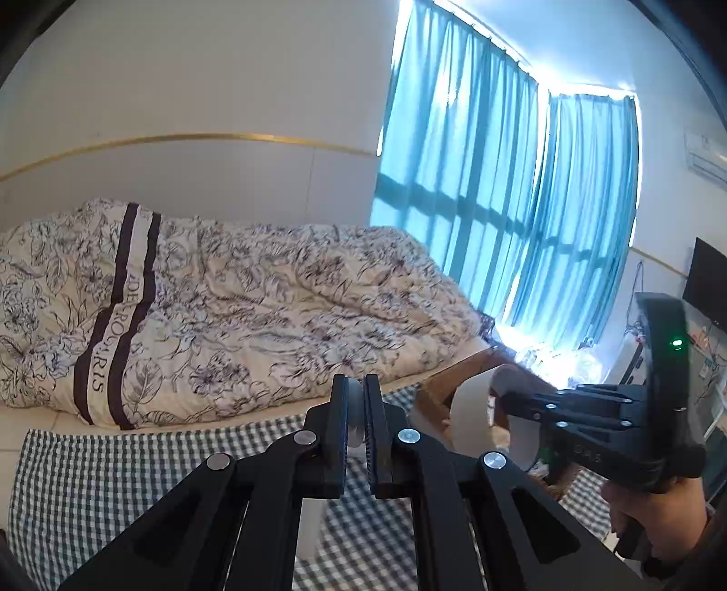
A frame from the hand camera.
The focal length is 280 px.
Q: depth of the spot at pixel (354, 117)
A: Judging by eye, the spot at pixel (354, 117) is 1.06 m from the camera.
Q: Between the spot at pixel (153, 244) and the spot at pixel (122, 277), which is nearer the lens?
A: Looking at the spot at pixel (122, 277) and the spot at pixel (153, 244), what sits nearer the lens is the spot at pixel (122, 277).
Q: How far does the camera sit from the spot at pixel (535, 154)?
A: The scene depth at the spot at pixel (535, 154) is 1.69 m.
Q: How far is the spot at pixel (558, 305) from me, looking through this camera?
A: From where the picture was taken, the spot at pixel (558, 305) is about 1.86 m away.
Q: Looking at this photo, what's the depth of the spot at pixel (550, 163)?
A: Along the camera's viewing axis, the spot at pixel (550, 163) is 1.69 m out.
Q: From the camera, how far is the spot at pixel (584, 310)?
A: From where the picture was taken, the spot at pixel (584, 310) is about 1.63 m away.
